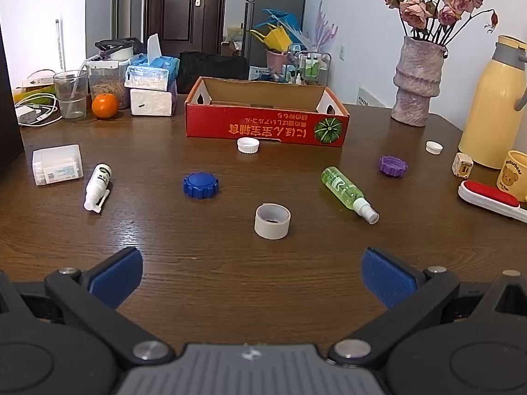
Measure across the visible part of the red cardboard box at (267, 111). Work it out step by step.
Real size ≈ 32.3 cm
Edges: (185, 106), (349, 117)
Apparent size = sqrt((349 - 185)^2 + (117 - 106)^2) = 164 px
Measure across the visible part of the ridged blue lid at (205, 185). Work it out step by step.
Real size ≈ 5.3 cm
Edges: (183, 185), (218, 185)
Apparent size = 218 - 183 = 35 px
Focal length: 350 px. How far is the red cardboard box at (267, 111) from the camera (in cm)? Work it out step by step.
Depth = focal length * real size / apparent size = 350 * 32.3 / 164 = 68.9 cm
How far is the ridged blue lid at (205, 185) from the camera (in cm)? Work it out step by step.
Depth = focal length * real size / apparent size = 350 * 5.3 / 35 = 53.0 cm
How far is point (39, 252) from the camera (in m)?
0.356
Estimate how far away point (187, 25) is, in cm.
466.8
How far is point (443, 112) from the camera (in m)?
1.114
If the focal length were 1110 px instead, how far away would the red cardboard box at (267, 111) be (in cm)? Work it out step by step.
Depth = focal length * real size / apparent size = 1110 * 32.3 / 164 = 218.6 cm
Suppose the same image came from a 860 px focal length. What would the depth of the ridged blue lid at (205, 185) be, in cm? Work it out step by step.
Depth = focal length * real size / apparent size = 860 * 5.3 / 35 = 130.2 cm
